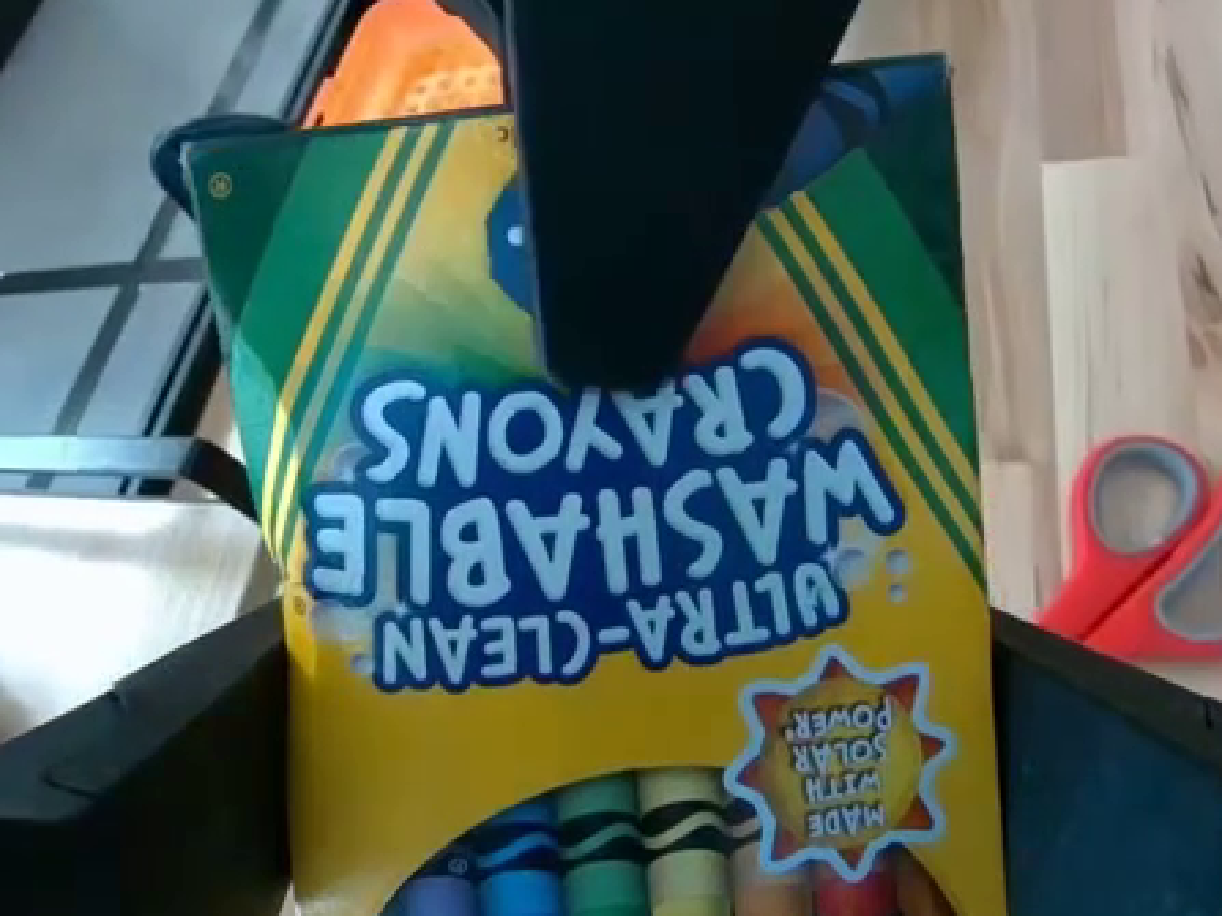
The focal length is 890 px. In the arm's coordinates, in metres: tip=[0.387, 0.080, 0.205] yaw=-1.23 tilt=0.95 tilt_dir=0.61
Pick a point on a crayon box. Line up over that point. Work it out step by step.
Crayon box: at (624, 545)
Where the gripper would land: (645, 628)
Offset right in the image ≈ 0.007 m, after correcting for the viewing angle (in raw pixels, the point is left of the landing spot)
Offset up in the image ≈ -0.005 m, after correcting for the viewing angle (in raw pixels, the point is above the landing spot)
Image right, in the arm's axes = (cos(yaw), sin(yaw)) = (cos(-1.23), sin(-1.23)) = (0.334, -0.942)
Image up, in the arm's axes = (-sin(yaw), cos(yaw)) = (0.942, 0.334)
Move = offset right × image right + offset up × image up = 0.007 × (0.334, -0.942) + (-0.005) × (0.942, 0.334) = (-0.002, -0.008) m
New position = tip + move = (0.387, 0.080) + (-0.002, -0.008) = (0.385, 0.072) m
Length of the move = √((-0.002)² + (-0.008)²) = 0.008 m
Lined up before moving (within 0.02 m)? 0.008 < 0.02, so yes
